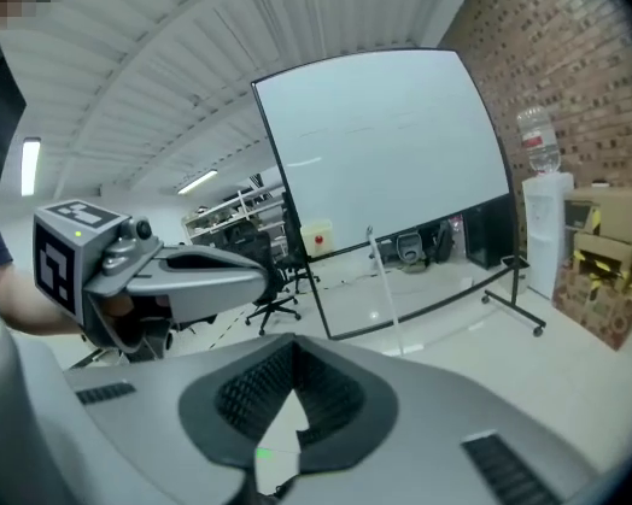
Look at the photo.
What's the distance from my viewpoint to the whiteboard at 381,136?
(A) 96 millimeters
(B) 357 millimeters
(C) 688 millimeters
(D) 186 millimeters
C
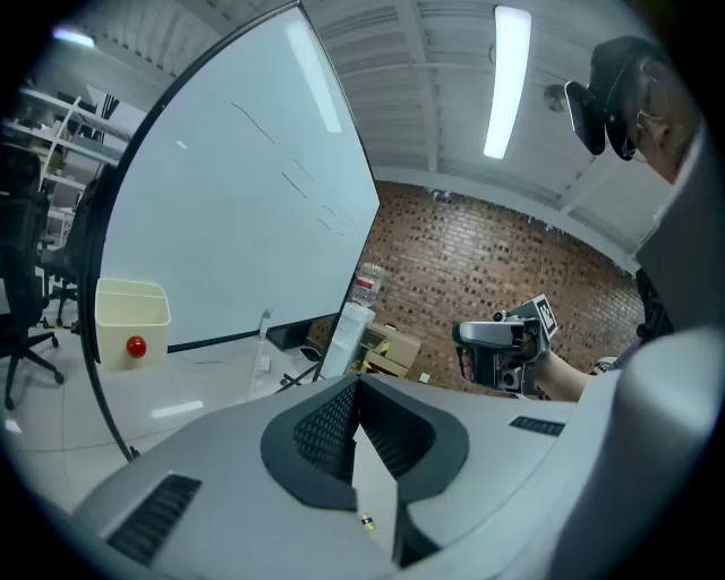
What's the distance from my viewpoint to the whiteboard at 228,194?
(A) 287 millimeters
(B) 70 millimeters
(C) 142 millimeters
A
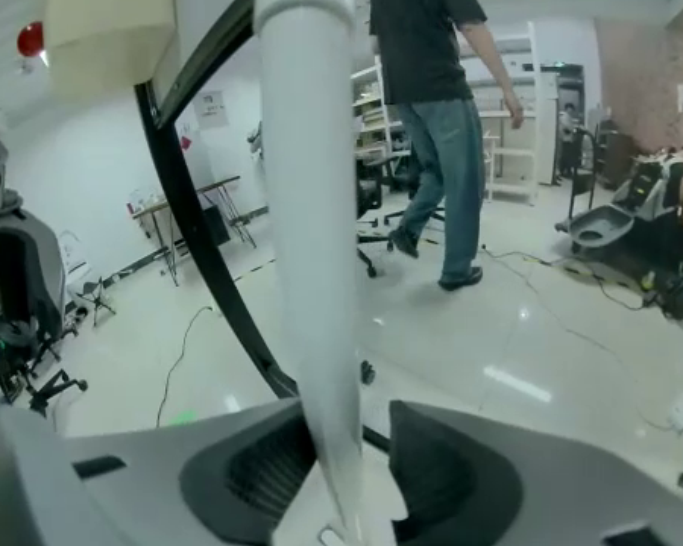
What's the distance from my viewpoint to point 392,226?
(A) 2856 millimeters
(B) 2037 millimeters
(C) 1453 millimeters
B
